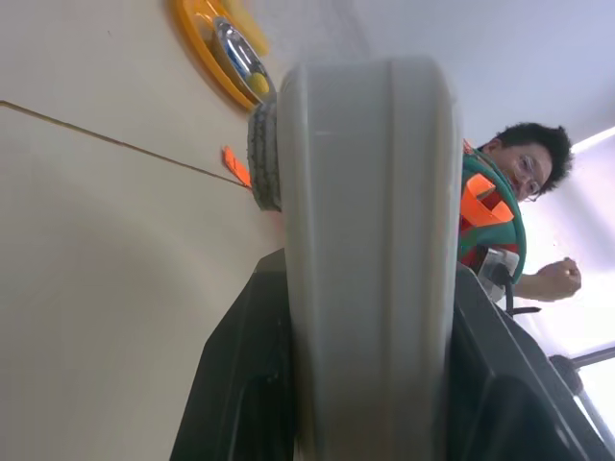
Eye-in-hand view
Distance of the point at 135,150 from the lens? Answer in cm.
26.7 centimetres
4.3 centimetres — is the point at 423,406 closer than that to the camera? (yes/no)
No
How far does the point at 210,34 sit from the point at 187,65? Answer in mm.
96 millimetres
